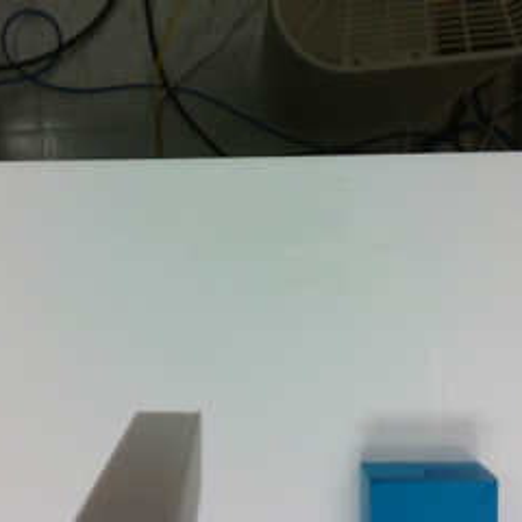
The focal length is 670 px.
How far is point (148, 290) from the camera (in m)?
0.404
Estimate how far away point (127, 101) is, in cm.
129.7
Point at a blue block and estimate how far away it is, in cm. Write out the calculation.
Pixel: (401, 492)
Edges: (362, 492), (496, 492)
Span in pixels = 496 - 362 = 134 px
True span ~ 7.4 cm
Distance from the camera = focal length * true span / span in pixels = 670 * 7.4 / 134 = 37.0 cm
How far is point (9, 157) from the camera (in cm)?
130.3
